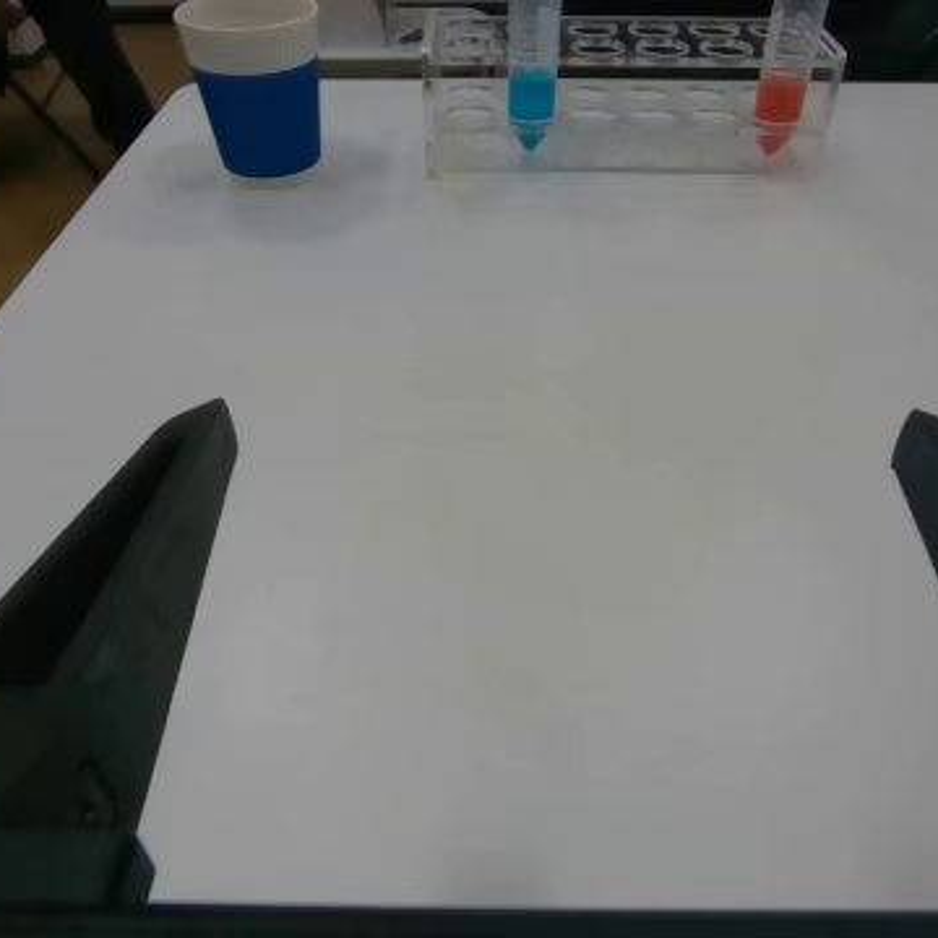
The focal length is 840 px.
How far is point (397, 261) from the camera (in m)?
0.434
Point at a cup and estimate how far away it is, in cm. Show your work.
Pixel: (248, 37)
Edges: (201, 89), (316, 89)
Size in the image = 316 - 201 = 115 px
Actual size ≈ 6.2 cm
Distance from the camera = focal length × actual size / size in the image = 840 × 6.2 / 115 = 45.3 cm
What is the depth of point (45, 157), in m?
2.231
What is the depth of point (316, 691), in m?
0.253
